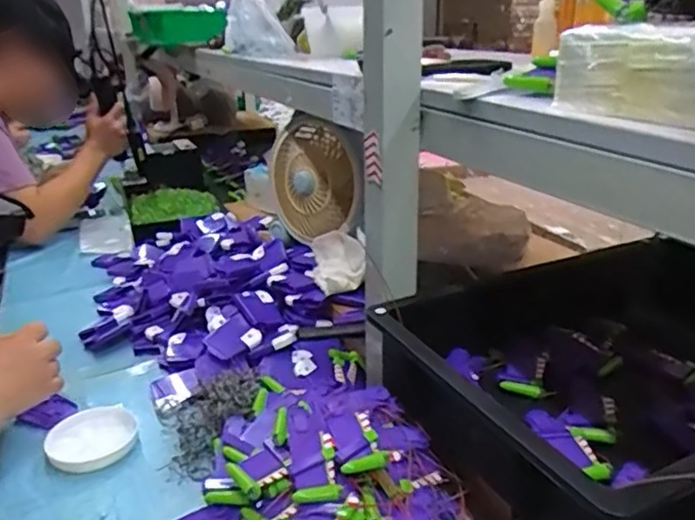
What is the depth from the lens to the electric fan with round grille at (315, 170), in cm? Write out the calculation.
Opposite edges: (307, 114), (307, 245)
True size across the view ≈ 20.5 cm
Size in the image = 245 - 114 = 131 px
Focal length ≈ 620 px
Depth = focal length × true size / size in the image = 620 × 20.5 / 131 = 97.0 cm
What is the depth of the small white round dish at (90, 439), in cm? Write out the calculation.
Opposite edges: (47, 459), (136, 420)
True size across the view ≈ 10.6 cm
Size in the image = √((136 - 47)² + (459 - 420)²) = 97 px
Depth = focal length × true size / size in the image = 620 × 10.6 / 97 = 67.8 cm
